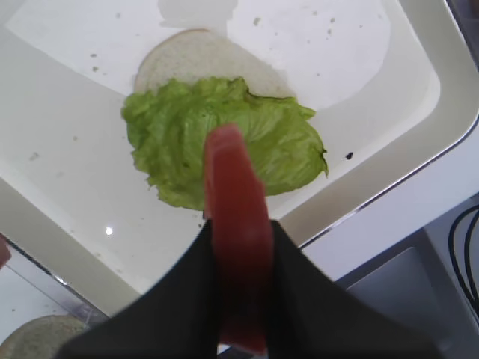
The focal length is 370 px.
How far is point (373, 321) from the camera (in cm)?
6.3
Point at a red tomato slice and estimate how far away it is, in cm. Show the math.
Pixel: (233, 171)
Opposite edges: (211, 243), (272, 236)
Size in pixels = sqrt((272 - 211)**2 + (243 - 236)**2) = 61 px
Real size ~ 1.6 cm
Depth = focal length * real size / size in pixels = 370 * 1.6 / 61 = 9.7 cm
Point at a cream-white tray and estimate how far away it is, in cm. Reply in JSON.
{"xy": [60, 149], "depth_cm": 20.8}
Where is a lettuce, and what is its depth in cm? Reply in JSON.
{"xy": [284, 142], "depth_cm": 18.3}
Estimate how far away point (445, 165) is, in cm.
23.3
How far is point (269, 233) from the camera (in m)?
0.099
